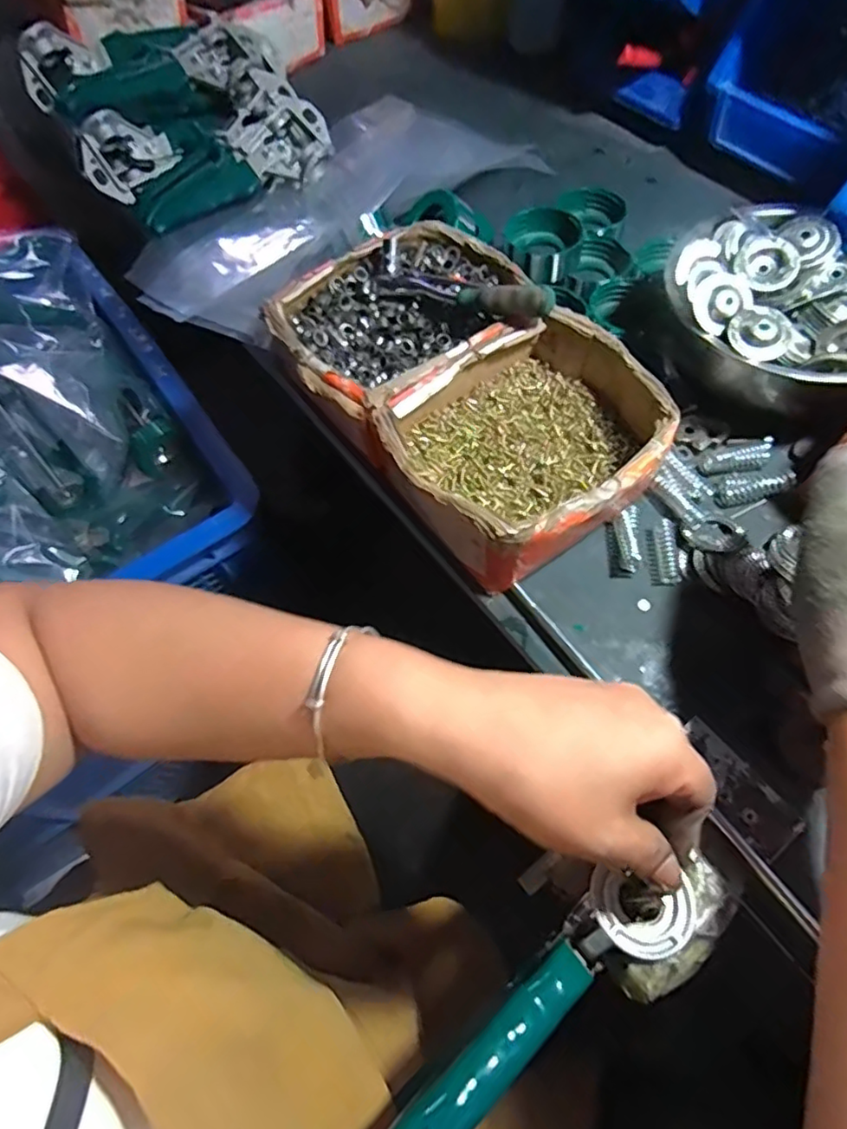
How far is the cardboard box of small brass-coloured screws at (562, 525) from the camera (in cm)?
40.5
